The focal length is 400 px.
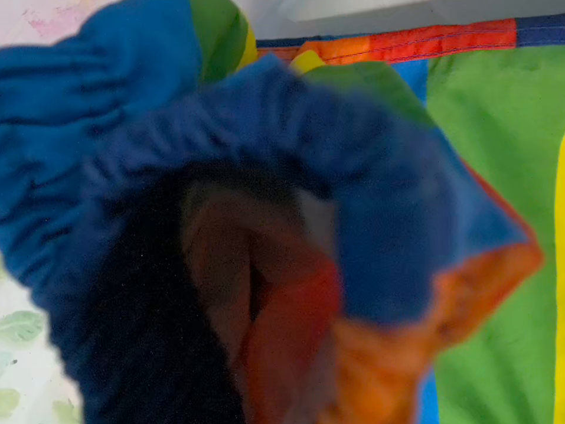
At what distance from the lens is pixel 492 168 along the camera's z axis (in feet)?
0.77

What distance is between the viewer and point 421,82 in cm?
23.7

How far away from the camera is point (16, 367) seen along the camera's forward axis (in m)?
0.30

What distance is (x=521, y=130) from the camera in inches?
9.14

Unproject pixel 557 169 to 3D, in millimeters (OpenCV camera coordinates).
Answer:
(141, -21, 230)

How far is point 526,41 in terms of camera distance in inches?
9.07

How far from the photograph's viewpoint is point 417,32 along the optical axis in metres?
0.24

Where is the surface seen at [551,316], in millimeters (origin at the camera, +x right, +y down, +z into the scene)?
(140, 51, 235)

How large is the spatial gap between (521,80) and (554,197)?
6.1 cm

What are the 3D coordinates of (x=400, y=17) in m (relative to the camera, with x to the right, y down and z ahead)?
(0.068, -0.107, 0.243)

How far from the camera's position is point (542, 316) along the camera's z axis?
0.23 metres

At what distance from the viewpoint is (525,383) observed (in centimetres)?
23.8

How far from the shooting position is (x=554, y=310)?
0.23 metres

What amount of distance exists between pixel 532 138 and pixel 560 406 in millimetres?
133
